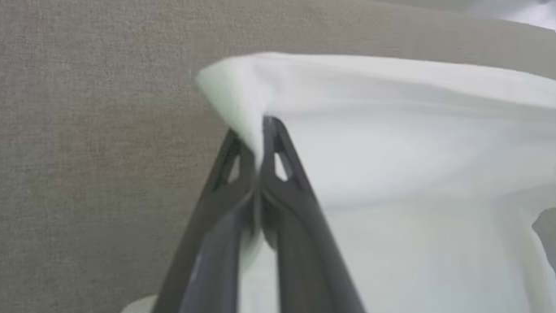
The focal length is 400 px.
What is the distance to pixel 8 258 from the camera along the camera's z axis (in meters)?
0.173

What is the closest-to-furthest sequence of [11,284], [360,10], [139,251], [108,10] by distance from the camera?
[11,284] < [139,251] < [108,10] < [360,10]

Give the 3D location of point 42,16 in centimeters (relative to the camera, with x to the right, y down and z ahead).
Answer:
(-13.3, -7.9, 20.7)

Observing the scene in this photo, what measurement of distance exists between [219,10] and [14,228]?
182 mm

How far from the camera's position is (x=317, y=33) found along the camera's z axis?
30.0cm

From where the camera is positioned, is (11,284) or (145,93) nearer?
(11,284)

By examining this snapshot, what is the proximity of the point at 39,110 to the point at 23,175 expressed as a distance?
0.034 metres

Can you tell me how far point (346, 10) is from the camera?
0.335 metres

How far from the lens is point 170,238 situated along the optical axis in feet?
0.687

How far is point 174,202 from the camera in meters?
0.215

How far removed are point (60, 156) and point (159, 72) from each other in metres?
0.073

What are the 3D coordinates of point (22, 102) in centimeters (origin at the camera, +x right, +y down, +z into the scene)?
(-13.0, -2.7, 19.0)

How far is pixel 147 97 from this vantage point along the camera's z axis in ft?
0.729

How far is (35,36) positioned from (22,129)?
0.055 meters

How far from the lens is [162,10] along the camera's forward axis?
0.245 metres

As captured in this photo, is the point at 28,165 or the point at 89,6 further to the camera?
the point at 89,6

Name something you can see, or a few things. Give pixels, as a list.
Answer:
- cloth [437, 133]

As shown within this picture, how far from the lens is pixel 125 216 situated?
0.661ft
